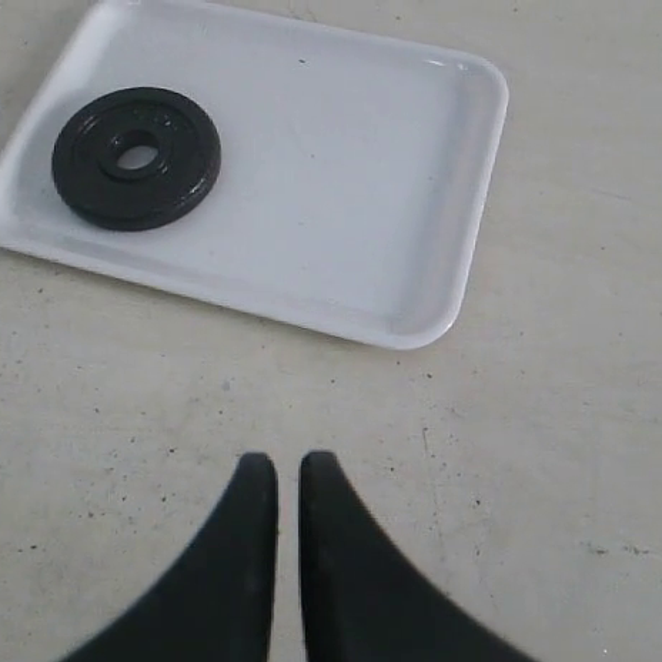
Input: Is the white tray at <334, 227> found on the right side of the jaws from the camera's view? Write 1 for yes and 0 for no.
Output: 1
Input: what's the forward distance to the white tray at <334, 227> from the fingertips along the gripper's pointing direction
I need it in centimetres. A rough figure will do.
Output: The white tray at <334, 227>: 26 centimetres.
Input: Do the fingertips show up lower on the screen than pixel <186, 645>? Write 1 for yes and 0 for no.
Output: 0.
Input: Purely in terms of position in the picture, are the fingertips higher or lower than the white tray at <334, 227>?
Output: In the picture, the fingertips appear lower than the white tray at <334, 227>.
